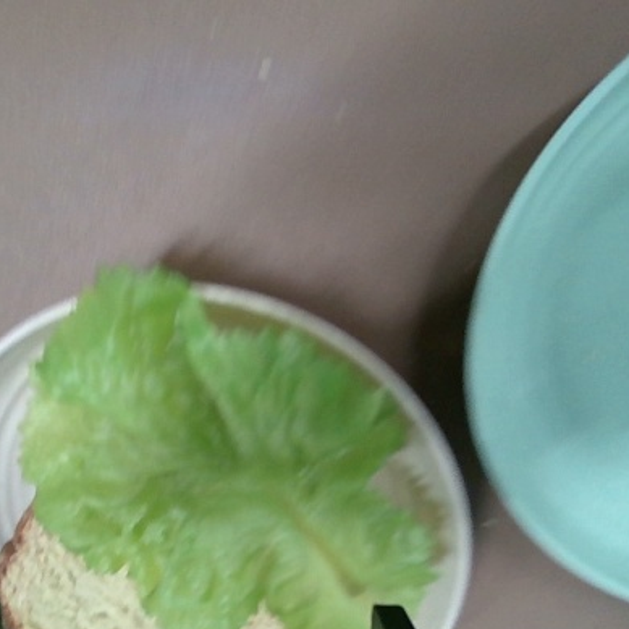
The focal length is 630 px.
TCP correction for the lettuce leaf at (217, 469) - Right by 0.6 centimetres, up by 3.1 centimetres
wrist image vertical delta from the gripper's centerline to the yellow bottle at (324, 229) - Not found
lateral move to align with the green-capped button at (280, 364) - Green-capped button not visible
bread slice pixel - (102, 624)
